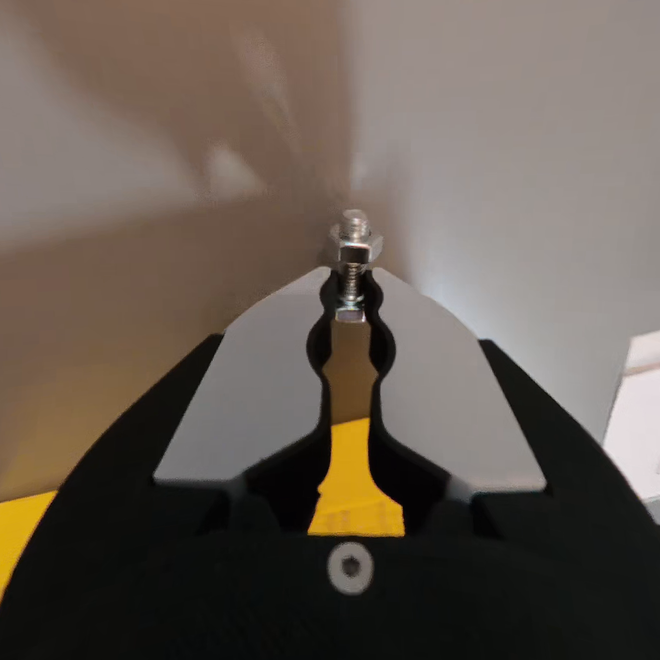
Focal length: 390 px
[request] For the grey table at (x=545, y=79) and pixel (x=82, y=235), whose distance to the camera is larger?
[reply] As for the grey table at (x=545, y=79) and pixel (x=82, y=235), the farther away is pixel (x=82, y=235).
[request] Which is nearer in depth, pixel (x=425, y=486) or pixel (x=519, y=118)?
[reply] From the camera's viewpoint, the closer of pixel (x=425, y=486) and pixel (x=519, y=118) is pixel (x=425, y=486).
[request] Determine whether pixel (x=334, y=216) is positioned farther from the camera than the nut at (x=353, y=247). Reply YES or NO.
[reply] YES.
[request] How far does pixel (x=17, y=35) lie from the point of view of this shot in meters?
[reply] Relative to the camera, pixel (x=17, y=35) sits at a depth of 0.107 m.
[request] Based on this photo, what's the distance between the grey table at (x=545, y=79) and the nut at (x=353, y=247) in meters?
[reply] Straight-line distance, the grey table at (x=545, y=79) to the nut at (x=353, y=247): 0.087 m.
[request] Please give distance of pixel (x=519, y=118) from pixel (x=595, y=300). Use meters.
[reply] From pixel (x=519, y=118) to pixel (x=595, y=300) it is 0.107 m.
[request] Pixel (x=640, y=289) — depth in meters?
[reply] Measured from the camera, pixel (x=640, y=289) is 0.187 m away.
